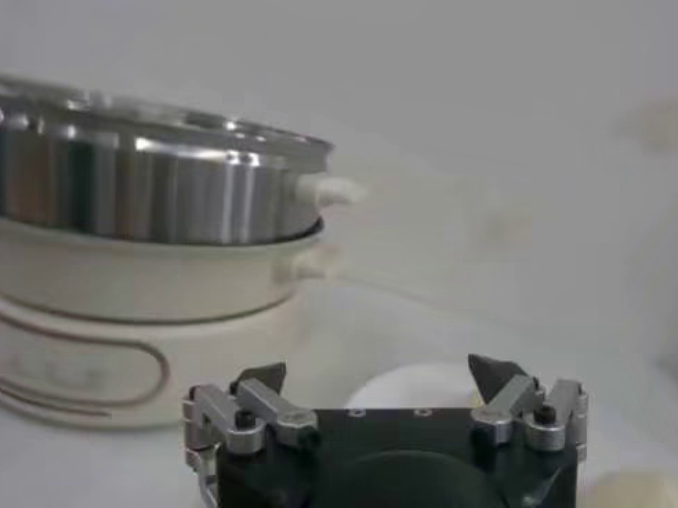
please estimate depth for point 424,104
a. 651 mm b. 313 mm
a.

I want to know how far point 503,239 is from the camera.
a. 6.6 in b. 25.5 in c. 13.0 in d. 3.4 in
b.

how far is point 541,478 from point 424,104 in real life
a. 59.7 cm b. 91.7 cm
a.

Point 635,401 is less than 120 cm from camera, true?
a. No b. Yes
b.

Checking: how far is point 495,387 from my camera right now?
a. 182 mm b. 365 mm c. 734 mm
a.

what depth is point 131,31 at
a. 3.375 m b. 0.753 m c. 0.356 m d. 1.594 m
b.

